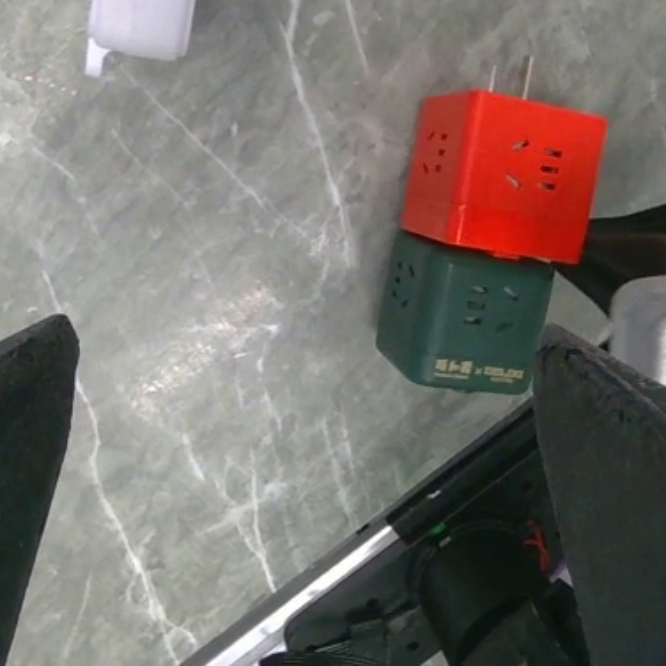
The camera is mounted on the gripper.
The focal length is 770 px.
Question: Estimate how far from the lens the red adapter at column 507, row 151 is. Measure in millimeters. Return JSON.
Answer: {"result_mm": 291}

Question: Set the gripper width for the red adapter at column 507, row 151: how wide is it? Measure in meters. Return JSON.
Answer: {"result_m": 0.075}

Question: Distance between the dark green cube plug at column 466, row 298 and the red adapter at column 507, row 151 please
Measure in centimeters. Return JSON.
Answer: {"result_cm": 6.0}

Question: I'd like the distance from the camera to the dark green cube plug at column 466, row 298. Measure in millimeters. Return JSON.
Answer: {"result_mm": 305}

